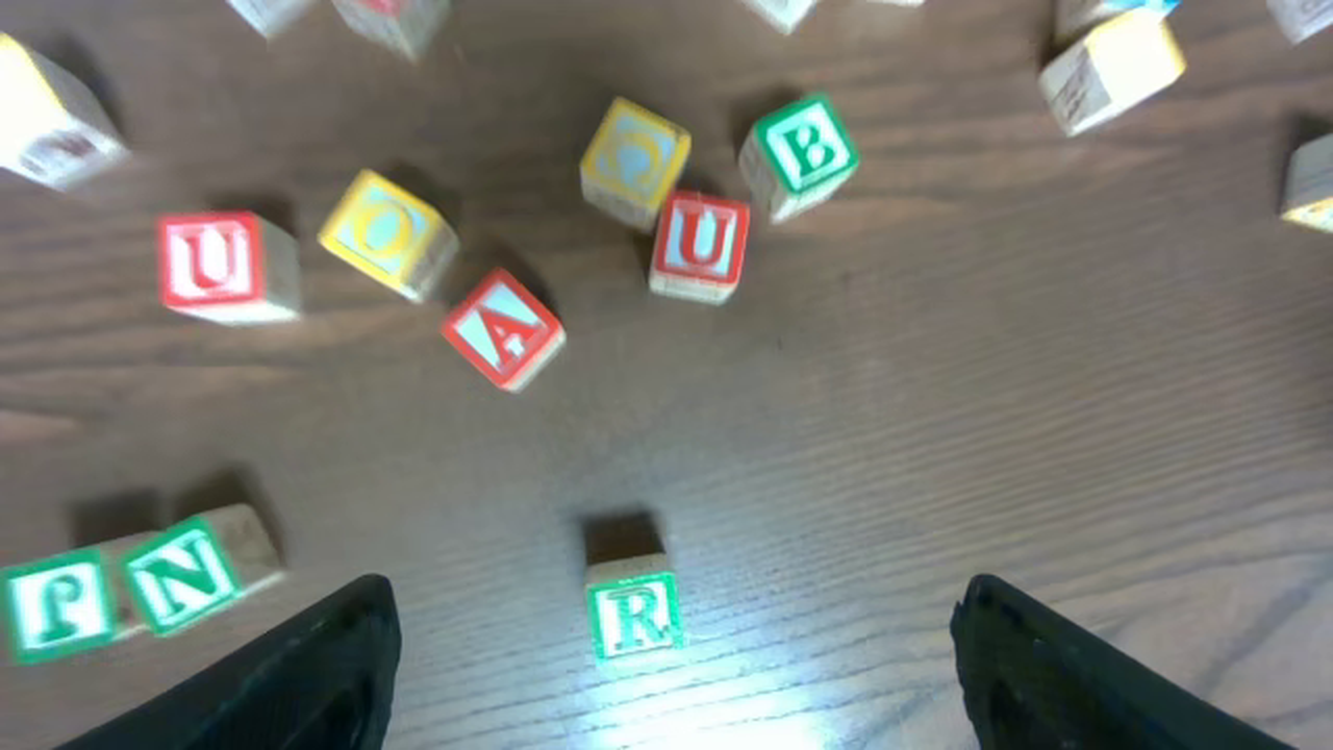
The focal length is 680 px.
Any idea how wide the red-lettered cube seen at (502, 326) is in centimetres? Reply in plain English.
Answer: Just about 3.4 cm.
